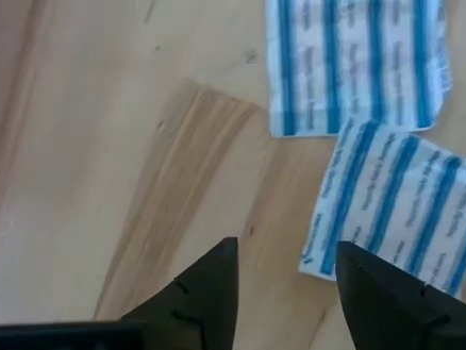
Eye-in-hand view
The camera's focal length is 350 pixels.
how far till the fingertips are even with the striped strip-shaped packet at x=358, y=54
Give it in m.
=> 0.034 m.
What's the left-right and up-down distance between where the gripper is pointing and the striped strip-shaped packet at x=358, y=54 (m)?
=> 0.024 m to the right / 0.060 m up.
